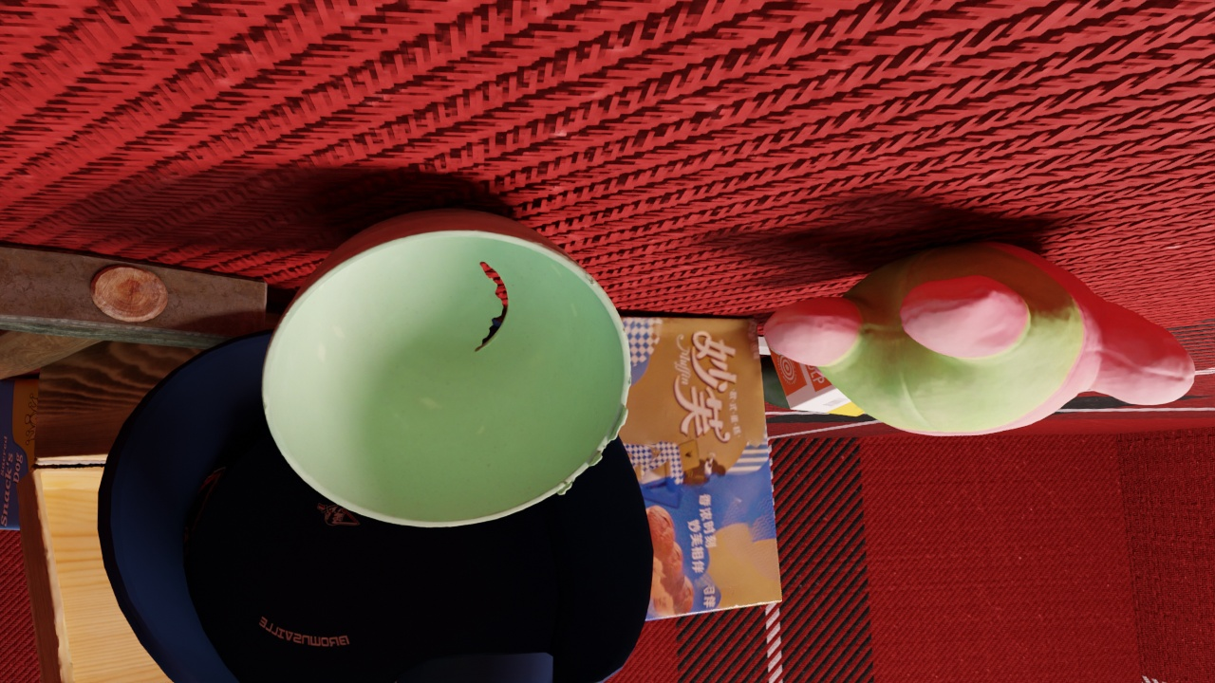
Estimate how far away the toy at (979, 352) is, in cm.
45.7
